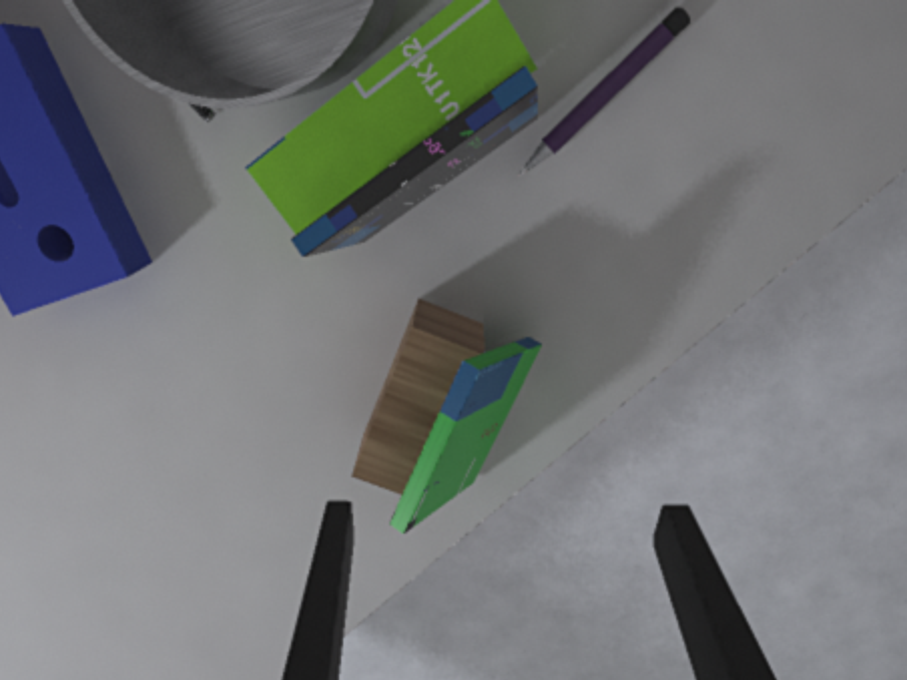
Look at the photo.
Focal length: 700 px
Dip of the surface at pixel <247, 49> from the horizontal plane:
0°
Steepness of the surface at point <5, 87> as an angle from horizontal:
0°
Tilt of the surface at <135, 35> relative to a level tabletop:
88°
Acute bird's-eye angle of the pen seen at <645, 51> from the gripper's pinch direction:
45°
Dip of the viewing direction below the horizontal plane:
70°
